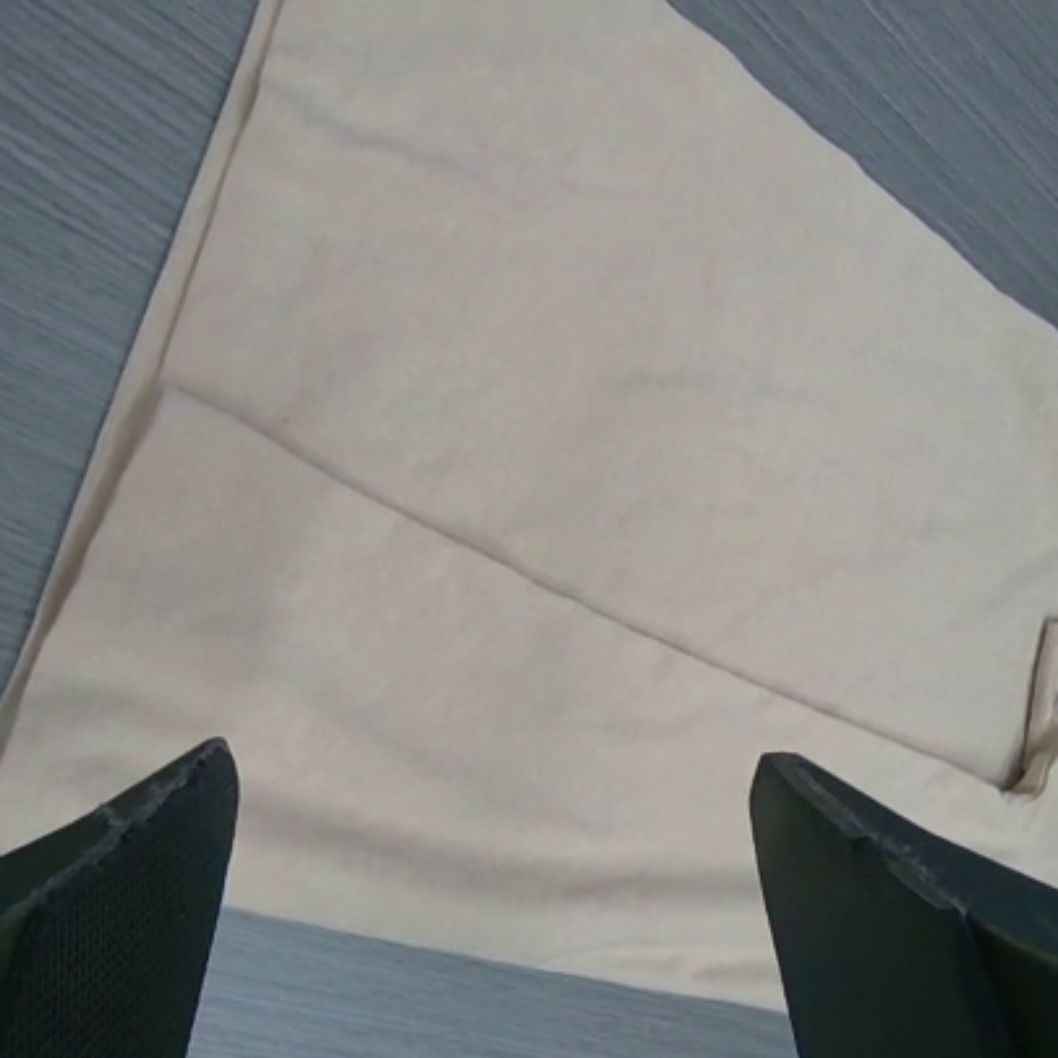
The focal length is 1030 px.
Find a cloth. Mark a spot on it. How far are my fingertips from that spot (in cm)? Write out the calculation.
Where the fingertips would meet: pixel (501, 758), depth ≈ 14.9 cm
Cloth: pixel (602, 458), depth ≈ 34.8 cm
Ahead = object depth − fingertip depth = 34.8 − 14.9 = 19.9 cm
Right of the fingertips ≈ 2.9 cm
Down from the fingertips ≈ -7.7 cm
Total distance = √(ahead² + right² + down²) = √(19.9² + 2.9² + (-7.7)²) = 21.5 cm
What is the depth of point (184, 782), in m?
0.12
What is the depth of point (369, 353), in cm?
30.3
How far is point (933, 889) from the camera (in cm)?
8.8
